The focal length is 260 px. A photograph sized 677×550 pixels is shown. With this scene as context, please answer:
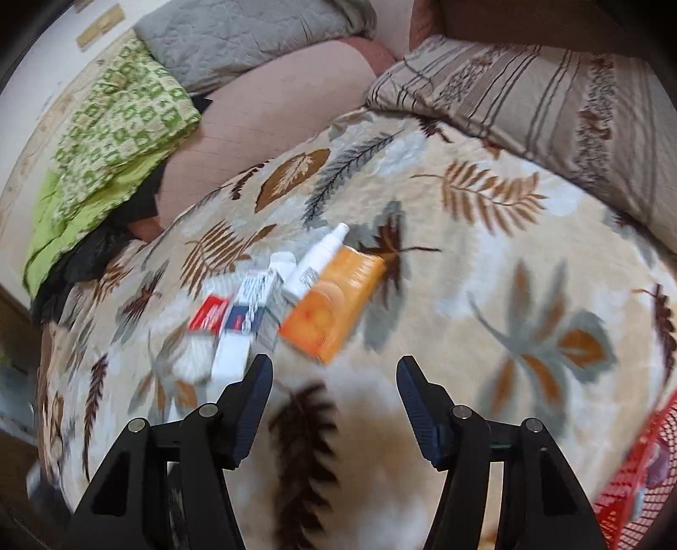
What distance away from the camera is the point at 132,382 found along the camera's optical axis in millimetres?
254

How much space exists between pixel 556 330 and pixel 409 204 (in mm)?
198

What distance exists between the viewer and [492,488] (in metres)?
0.109

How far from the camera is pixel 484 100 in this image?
28.0 cm

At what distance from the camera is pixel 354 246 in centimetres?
26.6

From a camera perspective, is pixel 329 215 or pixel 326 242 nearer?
pixel 326 242

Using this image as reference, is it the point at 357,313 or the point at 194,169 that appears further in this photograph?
the point at 194,169

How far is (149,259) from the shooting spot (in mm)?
421

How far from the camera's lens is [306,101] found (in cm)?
45.1

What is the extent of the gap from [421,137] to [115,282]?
0.663 meters

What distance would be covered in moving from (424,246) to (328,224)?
0.377 ft

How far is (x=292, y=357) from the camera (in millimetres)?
218

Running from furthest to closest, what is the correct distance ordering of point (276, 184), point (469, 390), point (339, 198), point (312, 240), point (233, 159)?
1. point (233, 159)
2. point (276, 184)
3. point (339, 198)
4. point (312, 240)
5. point (469, 390)

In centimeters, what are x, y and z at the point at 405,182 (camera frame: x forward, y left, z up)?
(28.5, -8.6, 13.3)

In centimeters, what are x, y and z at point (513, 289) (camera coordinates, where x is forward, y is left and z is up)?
(18.0, -14.9, 0.3)

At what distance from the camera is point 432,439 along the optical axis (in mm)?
68

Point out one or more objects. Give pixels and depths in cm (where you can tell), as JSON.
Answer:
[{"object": "red packet", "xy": [209, 315], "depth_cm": 23.0}, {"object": "white spray bottle", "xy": [317, 258], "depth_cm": 24.4}, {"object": "striped pillow", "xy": [550, 97]}, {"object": "grey quilted pillow", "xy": [246, 38]}, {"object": "red mesh basket", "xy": [638, 482]}, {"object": "orange box", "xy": [334, 305], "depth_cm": 20.8}]

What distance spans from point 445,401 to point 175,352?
0.291 meters
